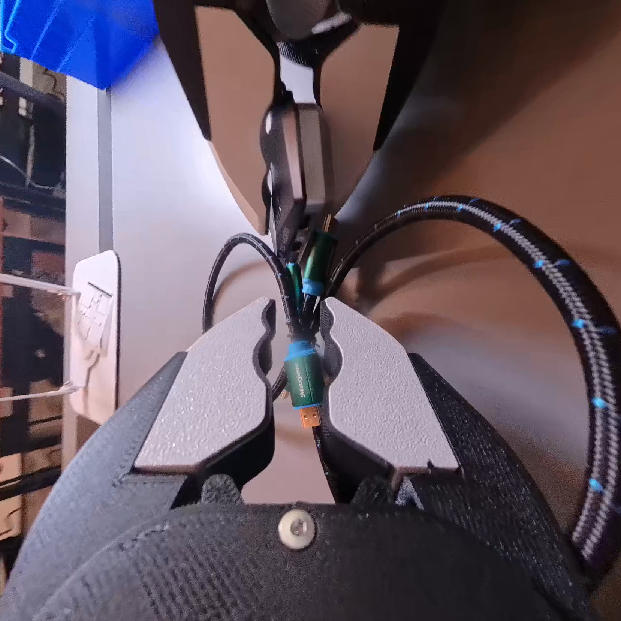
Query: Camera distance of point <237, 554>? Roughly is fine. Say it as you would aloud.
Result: four centimetres
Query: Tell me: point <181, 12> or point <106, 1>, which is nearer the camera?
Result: point <181, 12>
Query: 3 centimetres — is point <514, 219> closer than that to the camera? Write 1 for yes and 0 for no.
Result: 0
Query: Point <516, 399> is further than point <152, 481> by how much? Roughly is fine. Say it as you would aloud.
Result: eight centimetres
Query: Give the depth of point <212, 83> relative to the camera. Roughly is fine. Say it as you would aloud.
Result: twelve centimetres
